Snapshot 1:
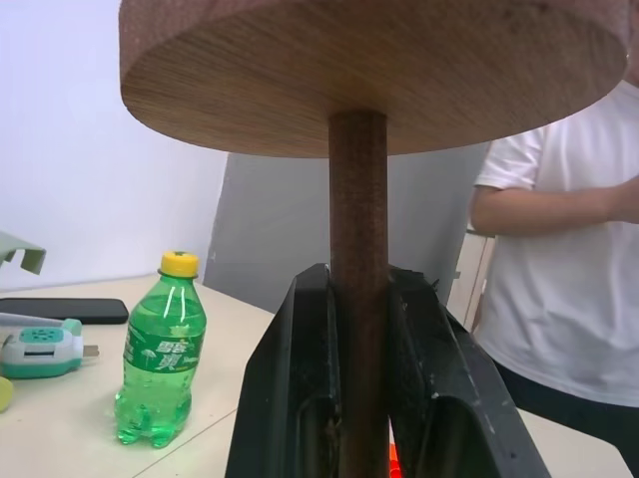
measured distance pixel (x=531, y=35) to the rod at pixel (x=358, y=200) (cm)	4.0
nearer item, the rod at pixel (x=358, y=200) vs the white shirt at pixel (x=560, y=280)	rod
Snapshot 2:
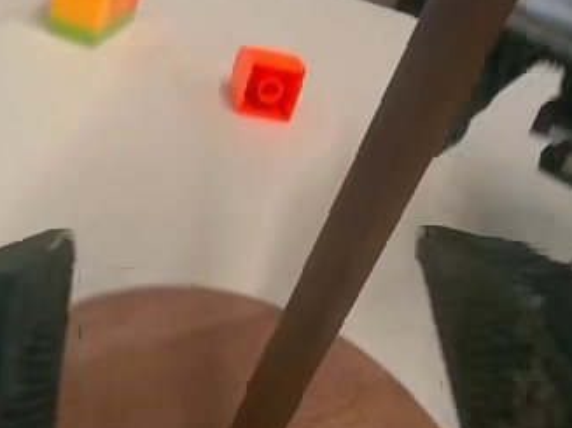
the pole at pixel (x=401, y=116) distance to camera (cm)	10.4
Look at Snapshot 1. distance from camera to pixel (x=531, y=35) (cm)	5.3
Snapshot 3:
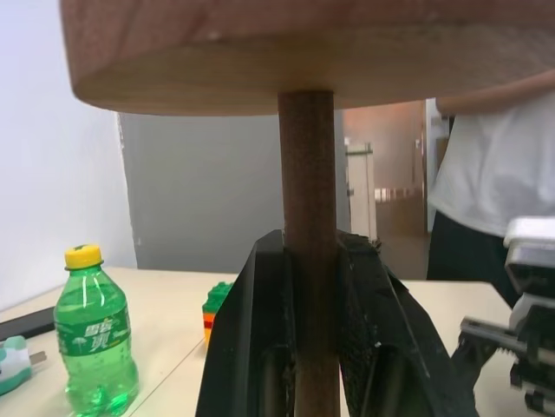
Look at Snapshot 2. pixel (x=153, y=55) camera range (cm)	37.3
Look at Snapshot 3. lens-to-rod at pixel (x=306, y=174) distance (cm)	7.5
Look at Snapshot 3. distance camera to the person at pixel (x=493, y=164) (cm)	69.1
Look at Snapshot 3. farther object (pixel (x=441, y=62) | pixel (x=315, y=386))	pixel (x=315, y=386)
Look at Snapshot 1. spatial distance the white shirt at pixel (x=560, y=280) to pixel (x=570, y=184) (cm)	17.0
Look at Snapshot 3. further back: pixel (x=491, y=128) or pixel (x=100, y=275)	pixel (x=491, y=128)
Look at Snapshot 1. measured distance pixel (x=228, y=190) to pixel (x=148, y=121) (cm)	77.8
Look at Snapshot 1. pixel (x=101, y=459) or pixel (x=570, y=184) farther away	pixel (x=570, y=184)
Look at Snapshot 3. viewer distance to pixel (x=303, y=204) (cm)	7.6
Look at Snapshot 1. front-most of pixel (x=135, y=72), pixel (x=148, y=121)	pixel (x=135, y=72)
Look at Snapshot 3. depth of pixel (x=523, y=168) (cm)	66.2
